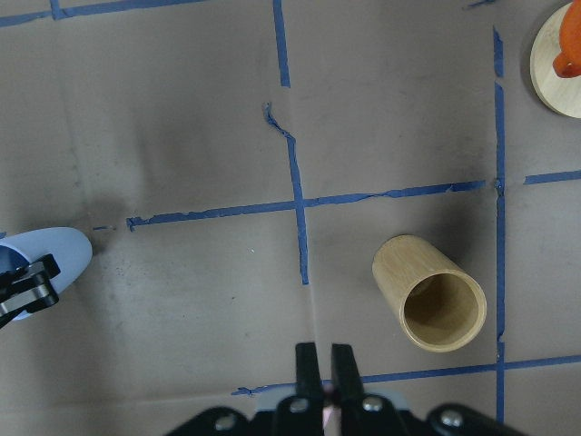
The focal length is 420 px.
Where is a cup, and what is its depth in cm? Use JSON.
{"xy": [437, 302], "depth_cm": 47.8}
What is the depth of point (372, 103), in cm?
47.5
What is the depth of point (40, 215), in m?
0.51
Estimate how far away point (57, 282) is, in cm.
41.7
